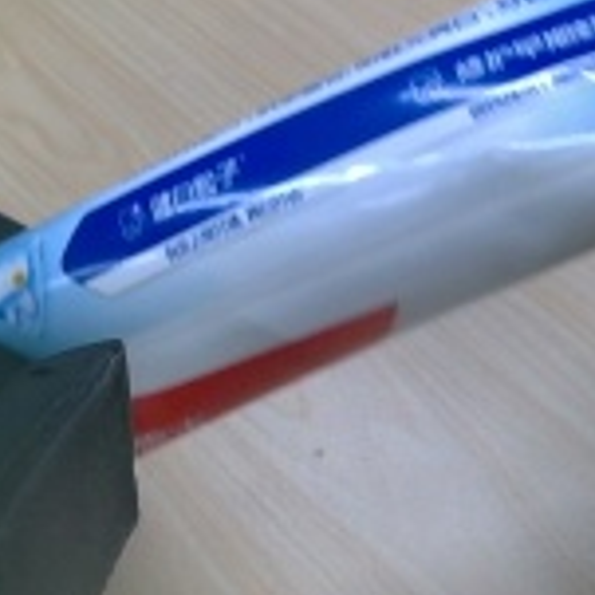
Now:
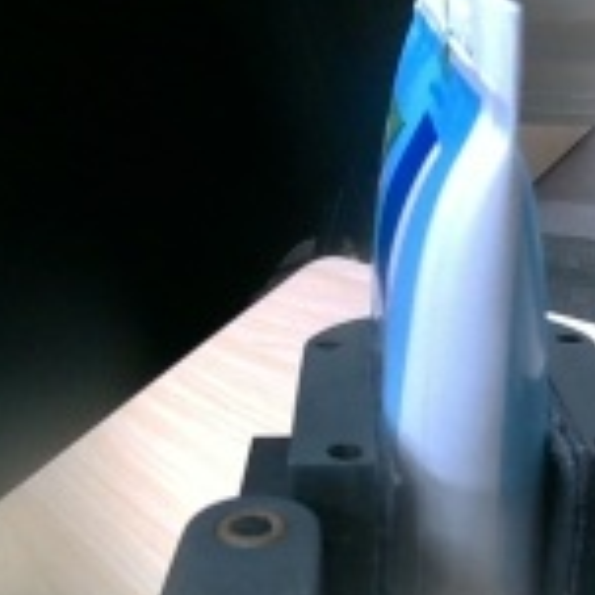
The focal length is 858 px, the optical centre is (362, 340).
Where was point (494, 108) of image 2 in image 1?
moved
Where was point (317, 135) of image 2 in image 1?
out of view
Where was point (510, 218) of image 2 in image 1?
moved
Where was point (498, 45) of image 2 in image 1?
moved
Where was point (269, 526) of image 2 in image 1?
on the gripper
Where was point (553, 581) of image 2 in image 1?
on the gripper
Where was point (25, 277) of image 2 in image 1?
out of view
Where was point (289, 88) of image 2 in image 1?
out of view
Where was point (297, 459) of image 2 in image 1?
on the gripper
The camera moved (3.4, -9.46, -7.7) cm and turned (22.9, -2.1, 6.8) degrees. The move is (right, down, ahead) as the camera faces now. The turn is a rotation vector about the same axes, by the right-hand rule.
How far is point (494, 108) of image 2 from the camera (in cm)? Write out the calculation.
Match in image 1: it moved, so can't triangulate
Depth ≈ 8.0 cm
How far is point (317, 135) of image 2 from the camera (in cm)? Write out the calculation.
Match in image 1: out of view, so can't triangulate
Depth ≈ 169.9 cm
